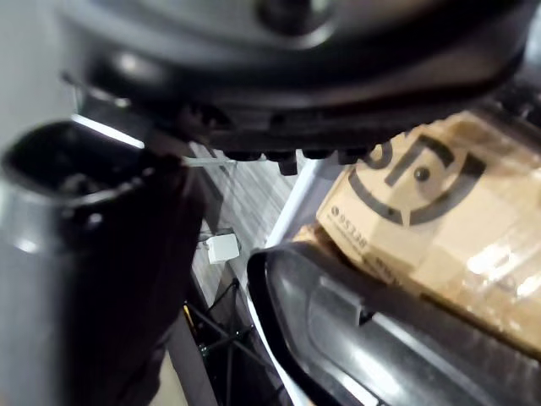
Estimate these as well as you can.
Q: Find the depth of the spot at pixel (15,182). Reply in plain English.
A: In this image, the depth of the spot at pixel (15,182) is roughly 1.7 in.
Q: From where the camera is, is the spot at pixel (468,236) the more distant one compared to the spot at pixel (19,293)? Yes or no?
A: yes
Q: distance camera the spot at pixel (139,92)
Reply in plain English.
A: From the lens, the spot at pixel (139,92) is about 2.0 in away.
